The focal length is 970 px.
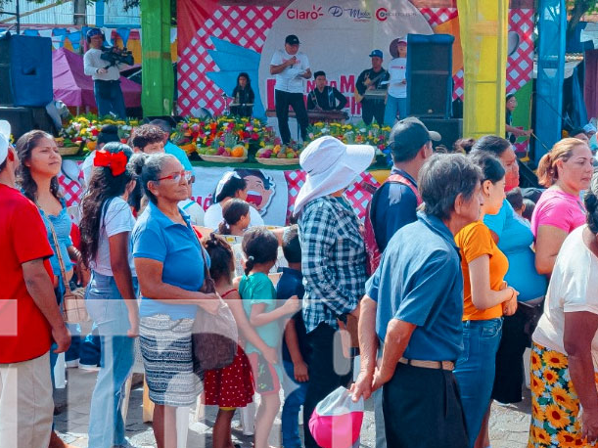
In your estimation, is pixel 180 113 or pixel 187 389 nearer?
pixel 187 389

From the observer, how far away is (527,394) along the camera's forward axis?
5971 mm

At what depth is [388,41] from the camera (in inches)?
619

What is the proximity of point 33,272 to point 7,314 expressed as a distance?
0.71ft

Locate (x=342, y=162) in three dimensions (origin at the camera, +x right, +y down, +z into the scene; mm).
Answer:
(205, -283, 4533)

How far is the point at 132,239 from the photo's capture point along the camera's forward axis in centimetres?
449

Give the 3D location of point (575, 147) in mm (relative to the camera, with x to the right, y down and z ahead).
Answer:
(1332, -376, 4567)

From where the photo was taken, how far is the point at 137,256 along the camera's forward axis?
4.38m

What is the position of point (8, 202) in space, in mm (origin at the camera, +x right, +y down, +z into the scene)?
(-1195, -84, 4350)

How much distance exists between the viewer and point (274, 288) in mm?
4816

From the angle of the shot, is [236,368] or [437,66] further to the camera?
[437,66]

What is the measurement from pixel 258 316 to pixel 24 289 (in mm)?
1034

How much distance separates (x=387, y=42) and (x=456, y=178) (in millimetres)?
12771

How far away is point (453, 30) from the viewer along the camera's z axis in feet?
49.9

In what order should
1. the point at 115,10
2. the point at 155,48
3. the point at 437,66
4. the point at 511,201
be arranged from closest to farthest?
the point at 511,201
the point at 437,66
the point at 155,48
the point at 115,10

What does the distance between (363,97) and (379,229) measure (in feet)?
31.2

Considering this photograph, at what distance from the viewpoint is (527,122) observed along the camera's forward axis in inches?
556

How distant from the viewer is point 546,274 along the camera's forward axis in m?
4.59

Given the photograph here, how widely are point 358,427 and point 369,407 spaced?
96.5 inches

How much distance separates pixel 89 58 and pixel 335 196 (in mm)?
12565

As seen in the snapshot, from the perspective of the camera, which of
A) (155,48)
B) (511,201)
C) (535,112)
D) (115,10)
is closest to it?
(511,201)

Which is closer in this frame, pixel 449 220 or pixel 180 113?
pixel 449 220

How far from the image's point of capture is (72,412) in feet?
20.1
